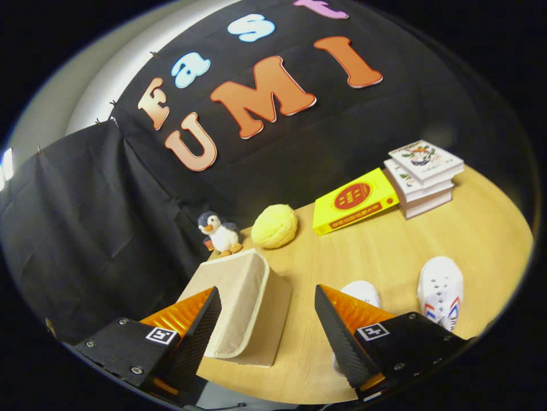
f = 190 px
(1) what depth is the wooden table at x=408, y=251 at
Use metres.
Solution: Around 0.306 m
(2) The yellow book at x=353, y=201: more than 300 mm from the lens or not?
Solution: Yes
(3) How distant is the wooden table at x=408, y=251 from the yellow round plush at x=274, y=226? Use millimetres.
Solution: Around 377 mm
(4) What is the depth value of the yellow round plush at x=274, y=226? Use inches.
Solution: Around 22.0 in
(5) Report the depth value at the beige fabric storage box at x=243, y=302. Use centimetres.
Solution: Around 24.7 cm
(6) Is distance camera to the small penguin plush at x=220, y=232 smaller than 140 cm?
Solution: Yes
